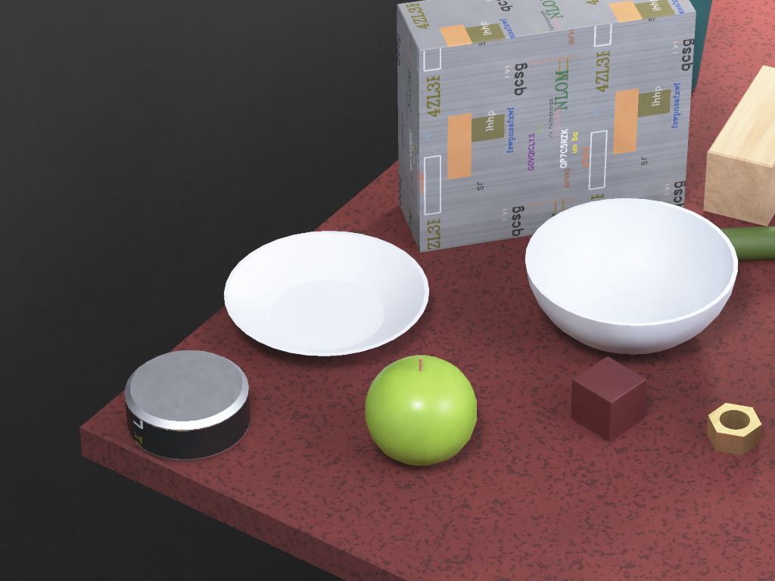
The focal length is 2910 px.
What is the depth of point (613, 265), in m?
2.13
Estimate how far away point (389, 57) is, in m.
2.79
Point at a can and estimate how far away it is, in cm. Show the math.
Position in the image: (187, 405)
Edge pixels: (125, 410), (249, 400)
Span in pixels = √((249 - 125)² + (410 - 400)²) = 124 px
Actual span ≈ 8.4 cm
Depth = focal length × actual span / span in pixels = 2910 × 8.4 / 124 = 197.1 cm
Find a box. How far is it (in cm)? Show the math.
Position in the image: (537, 111)
Edge pixels: (398, 126), (688, 126)
Span in pixels = 688 - 398 = 290 px
Actual span ≈ 21.4 cm
Depth = focal length × actual span / span in pixels = 2910 × 21.4 / 290 = 214.7 cm
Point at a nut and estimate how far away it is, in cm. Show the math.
Position in the image: (733, 420)
Edge pixels: (708, 424), (760, 433)
Span in pixels = √((760 - 708)² + (433 - 424)²) = 53 px
Actual span ≈ 3.6 cm
Depth = focal length × actual span / span in pixels = 2910 × 3.6 / 53 = 197.7 cm
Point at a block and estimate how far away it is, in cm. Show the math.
Position in the image: (608, 399)
Edge pixels: (589, 429), (627, 368)
Span in pixels = √((627 - 589)² + (429 - 368)²) = 72 px
Actual span ≈ 4.9 cm
Depth = focal length × actual span / span in pixels = 2910 × 4.9 / 72 = 198.0 cm
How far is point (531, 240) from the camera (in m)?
2.08
